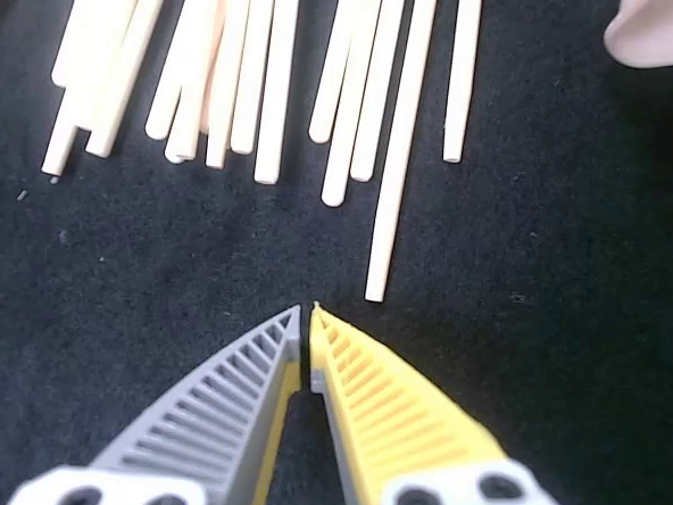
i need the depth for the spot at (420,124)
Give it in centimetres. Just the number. 15.1
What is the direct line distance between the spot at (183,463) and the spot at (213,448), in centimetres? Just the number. 0.5
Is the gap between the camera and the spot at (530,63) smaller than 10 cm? No.
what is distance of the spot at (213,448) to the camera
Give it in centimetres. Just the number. 8.6
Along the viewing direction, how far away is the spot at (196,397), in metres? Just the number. 0.100
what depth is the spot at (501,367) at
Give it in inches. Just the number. 5.6
